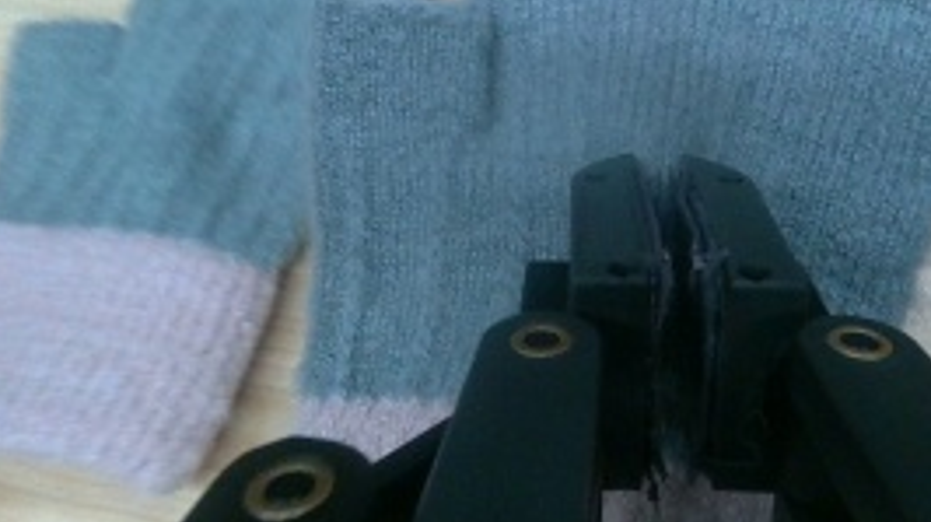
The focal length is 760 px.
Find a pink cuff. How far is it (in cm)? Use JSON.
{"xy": [68, 355], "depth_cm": 16.3}
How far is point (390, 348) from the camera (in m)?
0.109
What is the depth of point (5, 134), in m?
0.199
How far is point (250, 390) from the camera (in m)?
0.178
